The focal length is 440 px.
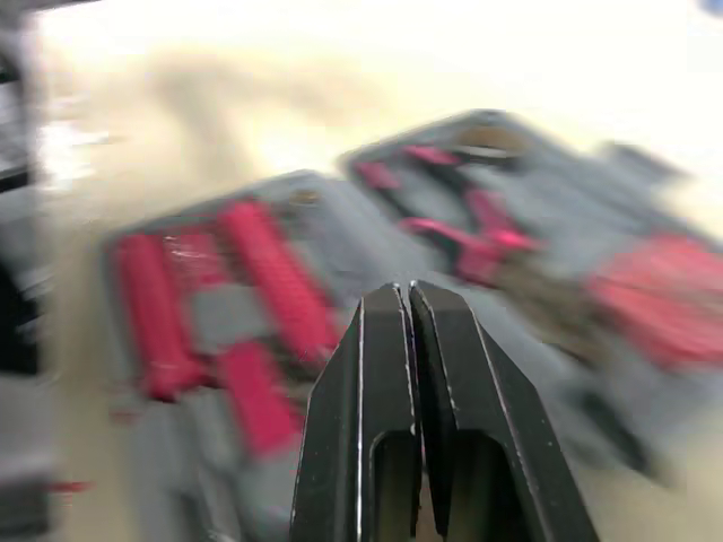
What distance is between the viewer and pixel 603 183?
22.5cm

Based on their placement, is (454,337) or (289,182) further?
(289,182)

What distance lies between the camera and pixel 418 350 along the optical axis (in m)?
0.08

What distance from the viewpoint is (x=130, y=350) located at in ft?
0.56

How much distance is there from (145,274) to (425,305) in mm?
162

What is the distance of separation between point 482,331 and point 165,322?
146 mm

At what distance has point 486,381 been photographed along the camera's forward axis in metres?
0.06

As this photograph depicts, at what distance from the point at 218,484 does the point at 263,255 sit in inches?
3.84

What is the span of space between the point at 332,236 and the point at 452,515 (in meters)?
0.16

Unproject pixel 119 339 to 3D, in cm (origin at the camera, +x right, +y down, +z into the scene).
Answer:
(-9.7, 2.8, 17.7)

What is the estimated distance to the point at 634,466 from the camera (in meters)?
0.14

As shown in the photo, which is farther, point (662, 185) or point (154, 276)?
point (662, 185)

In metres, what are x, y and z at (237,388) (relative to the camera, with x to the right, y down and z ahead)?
(-0.044, 0.042, 0.155)

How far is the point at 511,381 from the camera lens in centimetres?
6.5

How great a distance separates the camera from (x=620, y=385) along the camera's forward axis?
151 millimetres

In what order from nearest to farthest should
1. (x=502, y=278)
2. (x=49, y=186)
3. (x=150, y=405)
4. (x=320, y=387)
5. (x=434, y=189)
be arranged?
(x=320, y=387) < (x=150, y=405) < (x=502, y=278) < (x=434, y=189) < (x=49, y=186)

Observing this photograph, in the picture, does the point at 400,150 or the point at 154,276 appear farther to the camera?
the point at 400,150

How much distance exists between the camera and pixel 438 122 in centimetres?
29.3

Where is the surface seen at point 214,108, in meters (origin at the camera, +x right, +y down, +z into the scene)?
(-0.112, -0.122, 0.334)

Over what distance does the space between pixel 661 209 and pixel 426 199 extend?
11.2cm

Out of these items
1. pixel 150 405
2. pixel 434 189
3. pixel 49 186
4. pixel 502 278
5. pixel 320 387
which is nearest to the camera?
pixel 320 387

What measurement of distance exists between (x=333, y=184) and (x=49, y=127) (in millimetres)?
255

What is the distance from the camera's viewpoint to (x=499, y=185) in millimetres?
233
